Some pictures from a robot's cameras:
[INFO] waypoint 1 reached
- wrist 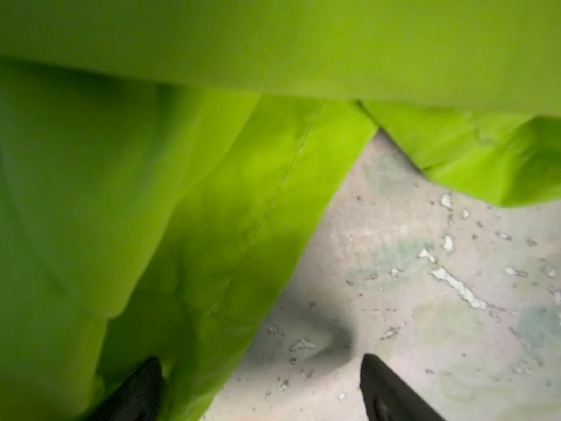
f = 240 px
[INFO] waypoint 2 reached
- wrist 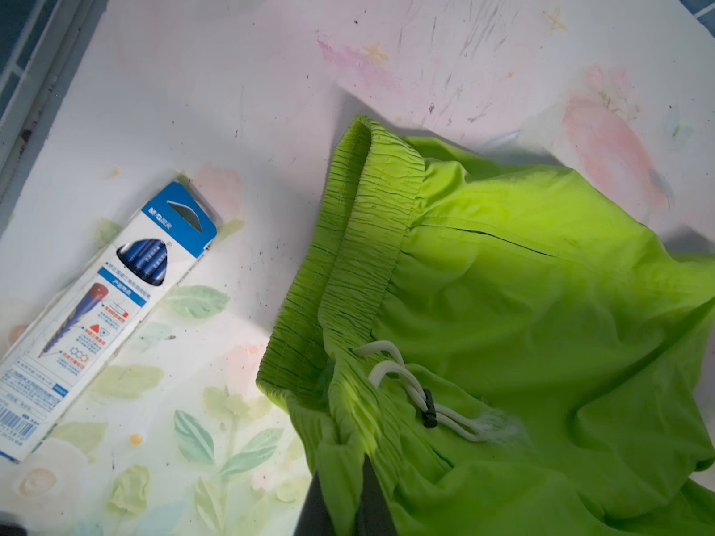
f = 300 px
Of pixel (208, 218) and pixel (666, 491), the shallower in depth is pixel (208, 218).
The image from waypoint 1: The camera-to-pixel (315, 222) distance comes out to 86 mm.
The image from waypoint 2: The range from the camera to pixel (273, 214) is 245 mm.
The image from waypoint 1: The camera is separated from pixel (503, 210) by 98 mm.
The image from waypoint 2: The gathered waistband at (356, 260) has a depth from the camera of 239 mm.
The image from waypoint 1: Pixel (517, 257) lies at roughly 104 mm from the camera.
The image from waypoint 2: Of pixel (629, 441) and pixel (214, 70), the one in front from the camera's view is pixel (214, 70).
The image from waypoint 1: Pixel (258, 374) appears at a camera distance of 94 mm.
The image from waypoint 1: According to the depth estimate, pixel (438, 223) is 95 mm from the camera.
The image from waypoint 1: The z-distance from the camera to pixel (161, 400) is 81 mm.
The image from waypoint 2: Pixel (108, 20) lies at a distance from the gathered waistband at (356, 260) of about 236 mm.
